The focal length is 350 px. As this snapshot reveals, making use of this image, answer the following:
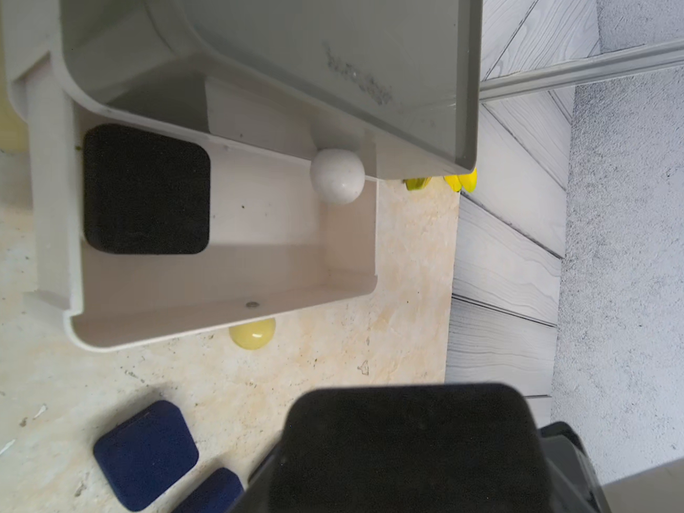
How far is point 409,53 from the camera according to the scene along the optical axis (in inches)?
6.60

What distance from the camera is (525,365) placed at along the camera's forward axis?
66.8cm

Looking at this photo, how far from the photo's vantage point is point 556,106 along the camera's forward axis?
65.7cm

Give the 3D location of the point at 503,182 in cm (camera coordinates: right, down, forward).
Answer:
(34.9, -14.7, 70.7)

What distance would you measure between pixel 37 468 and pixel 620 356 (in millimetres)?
761

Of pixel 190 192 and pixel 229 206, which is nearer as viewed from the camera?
pixel 190 192

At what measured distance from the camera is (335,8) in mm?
129

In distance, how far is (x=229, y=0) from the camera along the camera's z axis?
0.10 metres

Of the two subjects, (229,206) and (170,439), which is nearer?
(229,206)

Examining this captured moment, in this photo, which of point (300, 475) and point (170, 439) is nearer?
point (300, 475)

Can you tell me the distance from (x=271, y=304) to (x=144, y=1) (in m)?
0.17

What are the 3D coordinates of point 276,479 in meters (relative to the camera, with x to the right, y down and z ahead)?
(-0.012, 0.039, 0.068)

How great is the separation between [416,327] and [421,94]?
1.648ft

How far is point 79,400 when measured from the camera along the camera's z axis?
269mm

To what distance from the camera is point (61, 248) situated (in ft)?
0.50

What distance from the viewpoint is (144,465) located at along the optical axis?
27.9 cm

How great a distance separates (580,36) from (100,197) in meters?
0.74

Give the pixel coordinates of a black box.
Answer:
(406,470)
